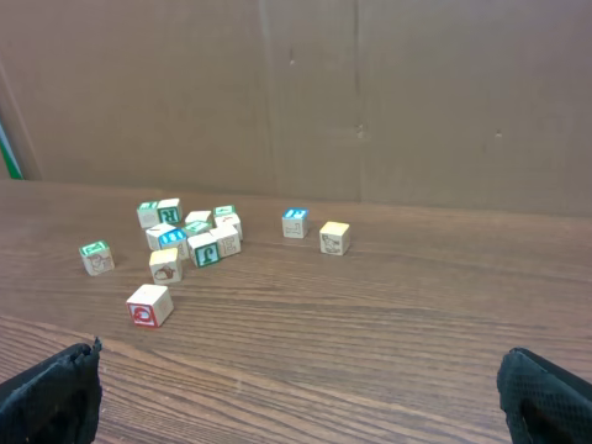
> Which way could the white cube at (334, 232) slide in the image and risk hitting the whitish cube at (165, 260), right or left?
left
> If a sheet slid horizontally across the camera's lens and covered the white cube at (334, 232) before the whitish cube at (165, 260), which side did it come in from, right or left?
right
